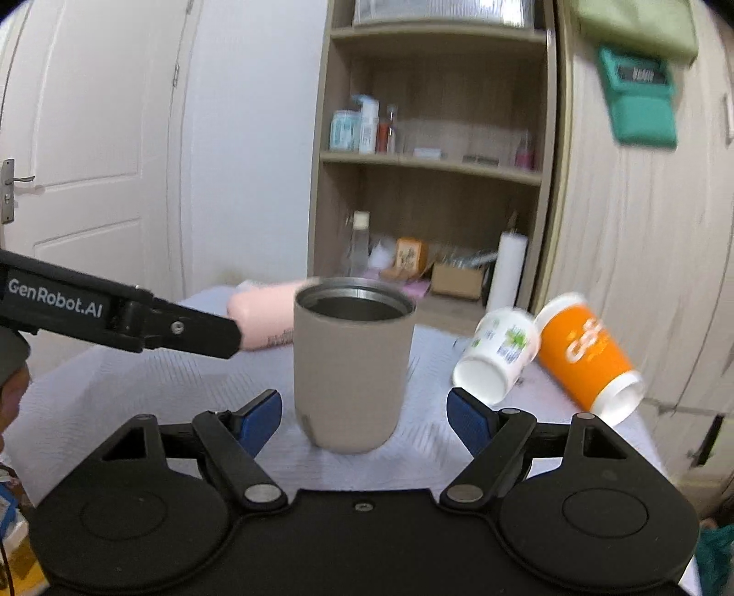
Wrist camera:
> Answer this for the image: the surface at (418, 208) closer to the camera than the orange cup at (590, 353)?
No
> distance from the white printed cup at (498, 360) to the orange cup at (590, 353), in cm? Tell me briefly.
Around 10.4 cm.
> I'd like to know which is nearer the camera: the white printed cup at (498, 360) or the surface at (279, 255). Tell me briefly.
The white printed cup at (498, 360), it seems.
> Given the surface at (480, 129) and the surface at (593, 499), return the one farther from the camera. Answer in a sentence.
The more distant is the surface at (480, 129).
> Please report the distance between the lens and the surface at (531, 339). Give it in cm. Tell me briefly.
Around 29.4 cm.
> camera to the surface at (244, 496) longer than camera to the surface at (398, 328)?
No
